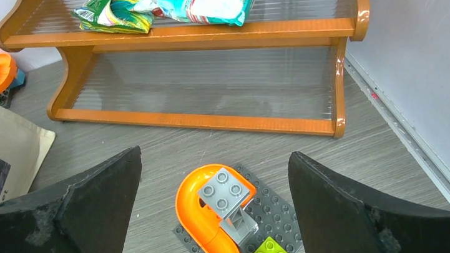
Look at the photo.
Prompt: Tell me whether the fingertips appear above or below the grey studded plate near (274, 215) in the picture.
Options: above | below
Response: above

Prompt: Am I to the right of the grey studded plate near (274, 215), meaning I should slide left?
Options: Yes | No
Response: No

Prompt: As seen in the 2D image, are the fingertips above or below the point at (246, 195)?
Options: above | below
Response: above

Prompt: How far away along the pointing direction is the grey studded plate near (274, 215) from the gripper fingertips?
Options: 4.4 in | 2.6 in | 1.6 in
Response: 1.6 in

